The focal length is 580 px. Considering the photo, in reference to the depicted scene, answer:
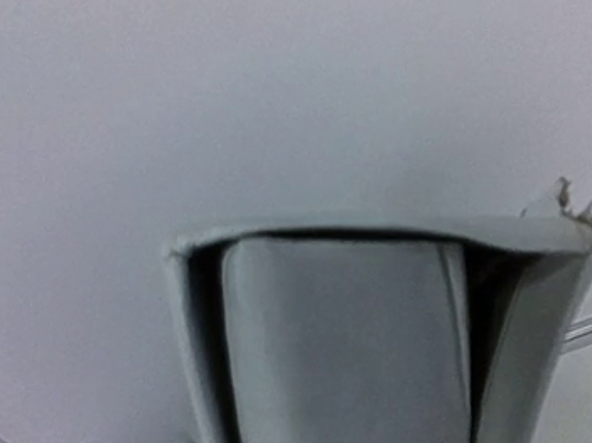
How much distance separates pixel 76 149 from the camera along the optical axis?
0.540 m

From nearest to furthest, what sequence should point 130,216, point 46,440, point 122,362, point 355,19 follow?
point 355,19, point 130,216, point 122,362, point 46,440

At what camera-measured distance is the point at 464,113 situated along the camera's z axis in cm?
47.8

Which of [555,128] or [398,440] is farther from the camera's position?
[555,128]

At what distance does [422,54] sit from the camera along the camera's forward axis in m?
0.453

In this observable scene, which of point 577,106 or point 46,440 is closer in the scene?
point 577,106

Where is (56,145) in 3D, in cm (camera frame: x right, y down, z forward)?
(-23.5, -7.8, 54.0)

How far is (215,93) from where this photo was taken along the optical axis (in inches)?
19.47

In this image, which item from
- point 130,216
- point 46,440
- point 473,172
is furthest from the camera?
point 46,440

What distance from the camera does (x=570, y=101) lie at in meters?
0.455

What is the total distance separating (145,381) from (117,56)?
17.20 inches

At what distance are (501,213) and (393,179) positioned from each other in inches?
4.33

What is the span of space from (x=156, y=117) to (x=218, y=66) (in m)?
0.078

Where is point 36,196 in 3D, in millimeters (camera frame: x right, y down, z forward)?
(-275, -32, 577)

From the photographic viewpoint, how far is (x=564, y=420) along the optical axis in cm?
50.4

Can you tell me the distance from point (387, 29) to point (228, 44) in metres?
0.129

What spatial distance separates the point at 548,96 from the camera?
45.7 centimetres

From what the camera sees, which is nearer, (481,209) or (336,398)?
(336,398)

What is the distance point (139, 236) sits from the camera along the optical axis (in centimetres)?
59.5

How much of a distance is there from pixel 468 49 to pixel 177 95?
9.73 inches

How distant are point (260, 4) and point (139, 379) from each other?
51.2 centimetres

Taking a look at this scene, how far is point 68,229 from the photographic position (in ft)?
1.968

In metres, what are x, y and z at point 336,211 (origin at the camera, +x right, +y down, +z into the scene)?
(0.038, -0.010, 0.551)
